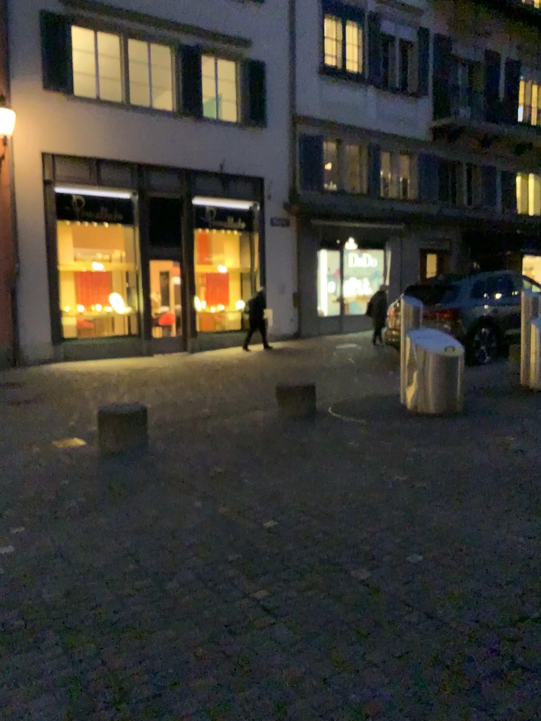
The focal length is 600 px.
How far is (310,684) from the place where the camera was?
2111 mm

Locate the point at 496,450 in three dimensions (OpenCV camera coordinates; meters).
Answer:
(1.86, 0.81, 4.96)

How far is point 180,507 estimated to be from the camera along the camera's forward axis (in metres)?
4.07

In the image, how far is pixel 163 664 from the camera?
226cm

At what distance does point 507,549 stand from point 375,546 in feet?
2.20

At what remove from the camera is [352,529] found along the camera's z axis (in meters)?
3.51

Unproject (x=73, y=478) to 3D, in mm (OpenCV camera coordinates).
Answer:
(-1557, 1003, 4793)

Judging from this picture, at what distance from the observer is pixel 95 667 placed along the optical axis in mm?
2264

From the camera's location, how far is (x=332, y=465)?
4.86 metres

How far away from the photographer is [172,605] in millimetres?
2707

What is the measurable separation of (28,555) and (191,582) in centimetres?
105

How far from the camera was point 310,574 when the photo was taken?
117 inches

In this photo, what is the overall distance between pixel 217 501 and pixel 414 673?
2.18 metres

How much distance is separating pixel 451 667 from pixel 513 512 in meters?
1.62

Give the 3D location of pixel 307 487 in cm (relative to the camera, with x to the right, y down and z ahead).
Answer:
(27, 97, 435)

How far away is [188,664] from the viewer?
88.7 inches
